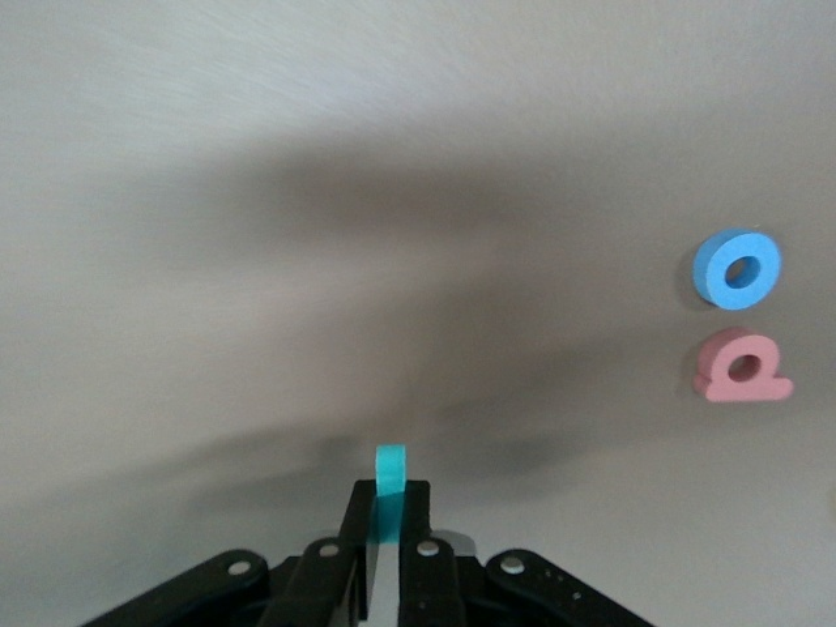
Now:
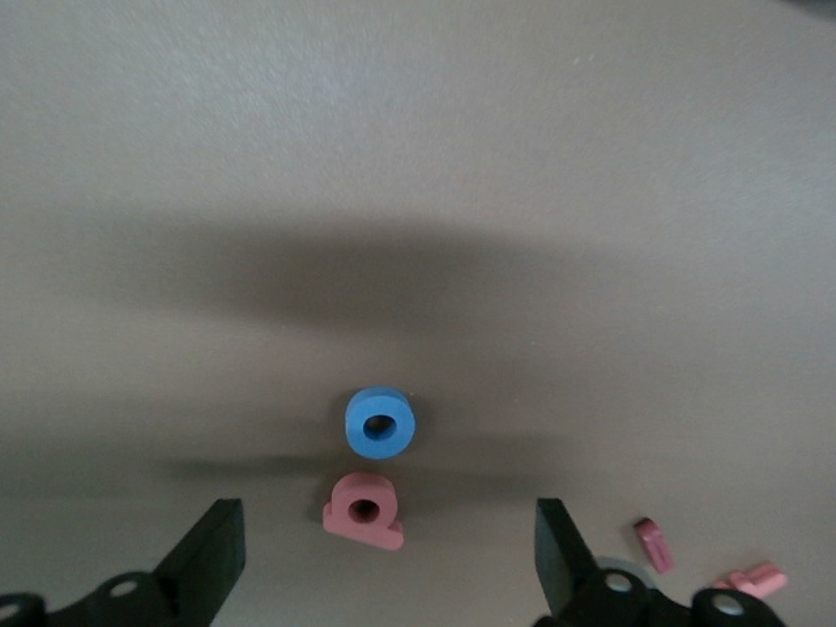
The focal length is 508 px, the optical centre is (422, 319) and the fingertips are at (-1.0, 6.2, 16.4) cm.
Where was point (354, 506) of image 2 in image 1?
[733, 365]
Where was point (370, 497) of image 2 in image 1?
[746, 350]
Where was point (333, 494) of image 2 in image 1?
[702, 363]
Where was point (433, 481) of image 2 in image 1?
[806, 311]
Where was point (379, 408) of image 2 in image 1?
[737, 250]
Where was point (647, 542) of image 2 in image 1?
out of view
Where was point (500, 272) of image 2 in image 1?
out of view
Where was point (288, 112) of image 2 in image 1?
out of view
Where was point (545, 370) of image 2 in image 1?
out of view
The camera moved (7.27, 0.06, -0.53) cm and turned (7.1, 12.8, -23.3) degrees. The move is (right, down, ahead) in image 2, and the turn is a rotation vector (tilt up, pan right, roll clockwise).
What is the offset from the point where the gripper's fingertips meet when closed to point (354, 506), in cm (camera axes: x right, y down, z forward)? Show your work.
Same point in image 1: (733, 365)
Lens distortion: small
Corrected for the turn = (733, 365) rotated by (-7.1, -12.8, 23.3) degrees = (552, 511)
Shift in x = 552 − 354 = 198 px
Pixels from centre = 552 − 422 = 130 px
Depth = (focal length × move right − pixels from centre × move ahead) / shift = (508 × 7.27 − 130 × (-0.53)) / 198 = (3693.16 − (-68.9)) / 198 = 3762.06 / 198 = 19.0 cm
Right of the camera = (x − centre x) × depth / focal length = (354 − 422) × 19.0 / 508 = -2.5 cm
Down from the camera = (y − centre y) × depth / focal length = (506 − 319) × 19.0 / 508 = 7.0 cm
Offset = (right, down, depth) − fingertips = (-2.5, 7.0, 19.0) − (-1.0, 6.2, 16.4) = (-1.5, 0.8, 2.6) cm
If I closed now, would that point be between the fingertips? no
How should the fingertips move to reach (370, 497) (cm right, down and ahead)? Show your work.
Same point in image 1: (746, 350)
Lens distortion: small
Corrected for the turn = (746, 350) rotated by (-7.1, -12.8, 23.3) degrees = (567, 502)
Shift in x = 567 − 370 = 197 px
Pixels from centre = 567 − 422 = 145 px
Depth = (focal length × move right − pixels from centre × move ahead) / shift = (508 × 7.27 − 145 × (-0.53)) / 197 = (3693.16 − (-76.85)) / 197 = 3770.01 / 197 = 19.1 cm
Right of the camera = (x − centre x) × depth / focal length = (370 − 422) × 19.1 / 508 = -2.0 cm
Down from the camera = (y − centre y) × depth / focal length = (497 − 319) × 19.1 / 508 = 6.7 cm
Offset = (right, down, depth) − fingertips = (-2.0, 6.7, 19.1) − (-1.0, 6.2, 16.4) = (-1.0, 0.5, 2.7) cm
If I closed now, would that point be between the fingertips? no
